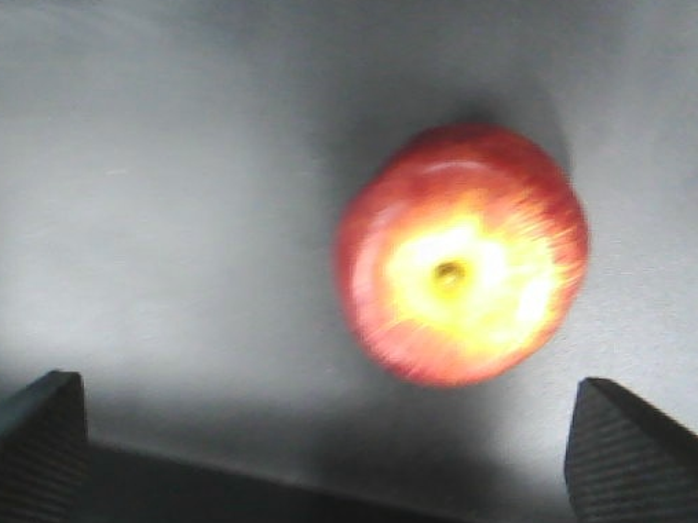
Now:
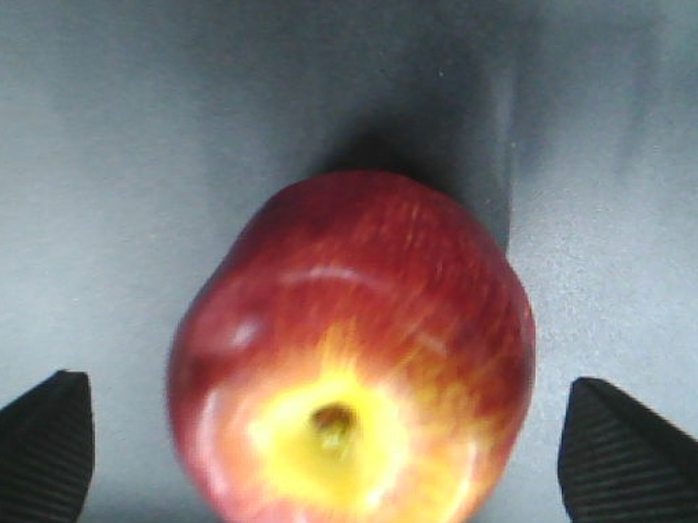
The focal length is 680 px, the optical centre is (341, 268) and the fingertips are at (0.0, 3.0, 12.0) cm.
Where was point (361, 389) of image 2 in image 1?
[481, 235]
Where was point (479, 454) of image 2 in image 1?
[553, 290]
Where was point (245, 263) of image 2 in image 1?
[407, 158]
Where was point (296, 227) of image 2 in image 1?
[444, 139]
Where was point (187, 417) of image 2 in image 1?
[353, 257]
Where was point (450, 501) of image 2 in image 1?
[528, 324]
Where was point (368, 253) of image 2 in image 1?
[492, 155]
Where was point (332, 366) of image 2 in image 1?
[463, 219]
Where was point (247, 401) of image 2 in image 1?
[399, 242]
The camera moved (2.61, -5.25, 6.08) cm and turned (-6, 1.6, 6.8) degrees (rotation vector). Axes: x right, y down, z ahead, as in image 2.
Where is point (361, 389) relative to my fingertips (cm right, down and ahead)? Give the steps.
Same point in image 1: (481, 235)
Lens distortion: small
Corrected for the turn = (481, 235) rotated by (6, -1.6, -6.8) degrees = (454, 148)
Shift in y = 148 - 389 = -241 px
Pixels from centre = 148 - 268 = -120 px
Depth = (focal length * move down - pixels from centre * move ahead) / shift = (680 * (-5.25) - (-120) * 6.08) / (-241) = (-3570 - (-729.6)) / (-241) = -2840.4 / (-241) = 11.8 cm
Right of the camera = (x - centre x) * depth / focal length = (361 - 341) * 11.8 / 680 = 0.3 cm
Down from the camera = (y - centre y) * depth / focal length = (389 - 268) * 11.8 / 680 = 2.1 cm
Offset = (right, down, depth) - fingertips = (0.3, 2.1, 11.8) - (0.0, 3.0, 12.0) = (0.3, -0.9, -0.2) cm
Would the fingertips close on that exact spot? yes
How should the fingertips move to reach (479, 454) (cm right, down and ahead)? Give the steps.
Same point in image 1: (553, 290)
Lens distortion: small
Corrected for the turn = (553, 290) rotated by (6, -1.6, -6.8) degrees = (530, 195)
Shift in y = 195 - 454 = -259 px
Pixels from centre = 195 - 268 = -73 px
Depth = (focal length * move down - pixels from centre * move ahead) / shift = (680 * (-5.25) - (-73) * 6.08) / (-259) = (-3570 - (-443.84)) / (-259) = -3126.16 / (-259) = 12.1 cm
Right of the camera = (x - centre x) * depth / focal length = (479 - 341) * 12.1 / 680 = 2.5 cm
Down from the camera = (y - centre y) * depth / focal length = (454 - 268) * 12.1 / 680 = 3.3 cm
Offset = (right, down, depth) - fingertips = (2.5, 3.3, 12.1) - (0.0, 3.0, 12.0) = (2.5, 0.3, 0.1) cm
Would the fingertips close on that exact spot? maybe
